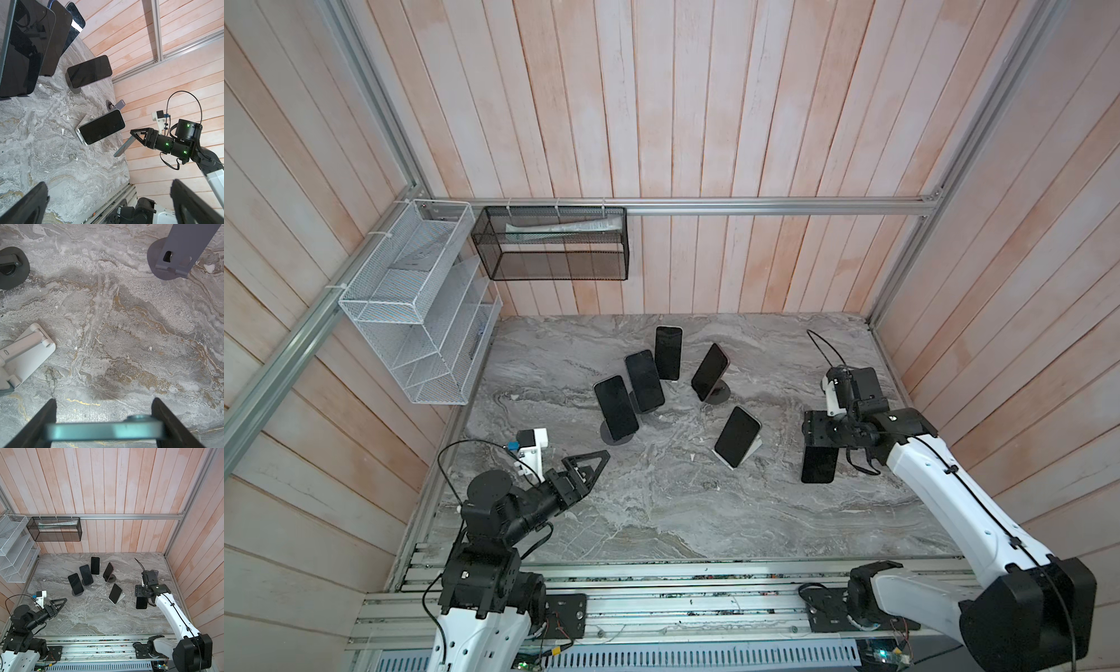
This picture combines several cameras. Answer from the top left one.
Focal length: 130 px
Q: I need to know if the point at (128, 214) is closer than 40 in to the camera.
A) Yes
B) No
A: A
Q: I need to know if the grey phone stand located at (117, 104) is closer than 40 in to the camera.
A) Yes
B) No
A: A
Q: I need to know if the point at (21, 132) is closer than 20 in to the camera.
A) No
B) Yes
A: B
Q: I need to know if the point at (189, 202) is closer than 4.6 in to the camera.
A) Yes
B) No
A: A
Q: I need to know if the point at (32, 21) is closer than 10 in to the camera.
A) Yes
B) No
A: A
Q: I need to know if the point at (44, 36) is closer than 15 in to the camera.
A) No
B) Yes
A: B
